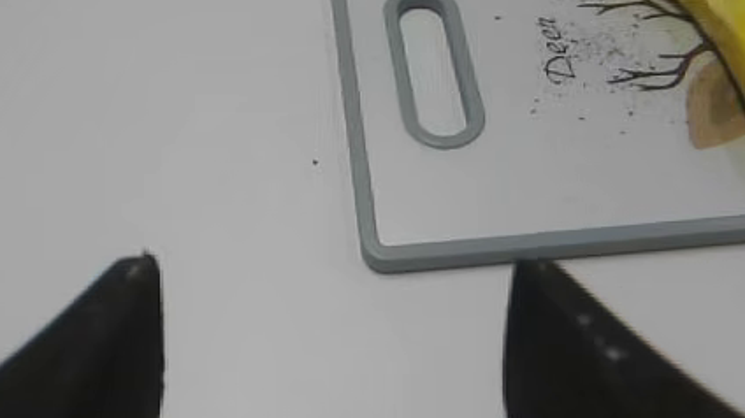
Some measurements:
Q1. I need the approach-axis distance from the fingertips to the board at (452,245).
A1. 231 millimeters

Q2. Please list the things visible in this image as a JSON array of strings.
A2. ["white board with grey rim and handle slot", "yellow item at the upper right, partly in view", "white surface", "two dark gripper fingers"]

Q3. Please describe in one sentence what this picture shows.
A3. A white board with a grey rim, a slot-shaped handle opening and a printed design including the word "Deer" lies on a plain white surface, with a yellow item partly in view at the upper right and two dark, blurred gripper fingers at the bottom.

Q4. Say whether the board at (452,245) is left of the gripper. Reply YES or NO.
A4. NO

